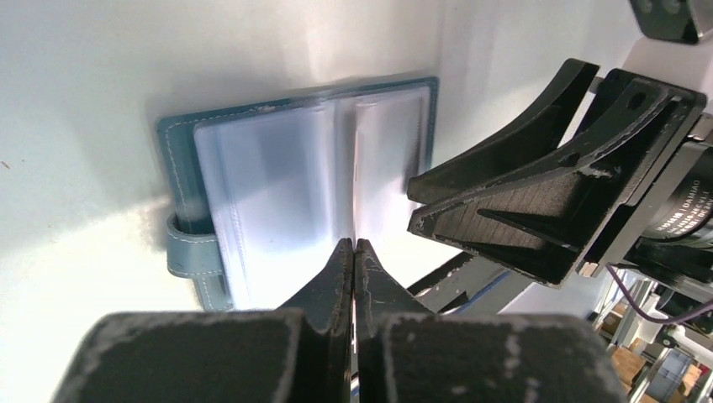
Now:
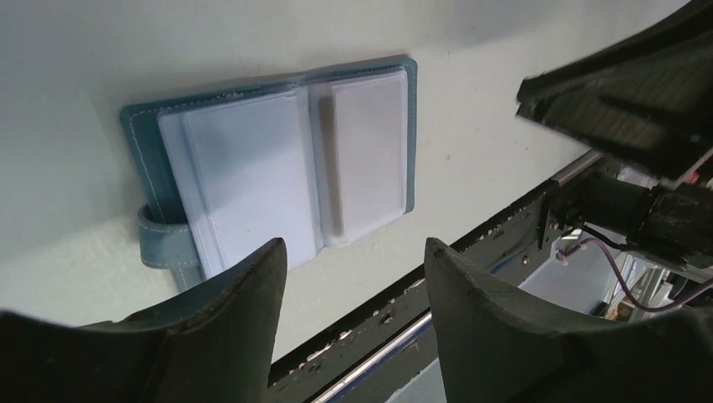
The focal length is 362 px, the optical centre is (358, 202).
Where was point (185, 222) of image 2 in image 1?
[212, 233]
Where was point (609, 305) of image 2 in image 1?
[599, 314]
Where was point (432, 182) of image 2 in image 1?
hidden
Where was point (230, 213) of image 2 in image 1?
[255, 224]
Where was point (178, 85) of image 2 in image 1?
[213, 97]
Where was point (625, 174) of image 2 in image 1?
hidden
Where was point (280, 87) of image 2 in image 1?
[309, 101]
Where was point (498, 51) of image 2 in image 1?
[514, 69]
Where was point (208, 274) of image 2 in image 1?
[231, 283]
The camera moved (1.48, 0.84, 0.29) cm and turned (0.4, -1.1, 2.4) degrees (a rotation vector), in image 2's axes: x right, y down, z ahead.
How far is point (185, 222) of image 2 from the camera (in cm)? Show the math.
Same point in image 1: (212, 233)
Lens distortion: small
Without the rotation = (212, 233) rotated by (-0.4, 1.1, -2.4) degrees = (221, 241)
Parallax in x = 221 - 185 = 36 px
Pixels from centre = 221 - 358 = -137 px
Depth = (focal length * move right - pixels from centre * move ahead) / parallax = (362 * 1.48 - (-137) * 0.29) / 36 = (535.76 - (-39.73)) / 36 = 575.49 / 36 = 16.0 cm
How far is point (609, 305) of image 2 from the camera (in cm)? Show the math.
Same point in image 1: (599, 314)
Lens distortion: small
Without the rotation = (599, 314) rotated by (-0.4, 1.1, -2.4) degrees = (614, 308)
Parallax in x = 614 - 609 = 5 px, too small to triangulate
Depth ≈ 82.4 cm
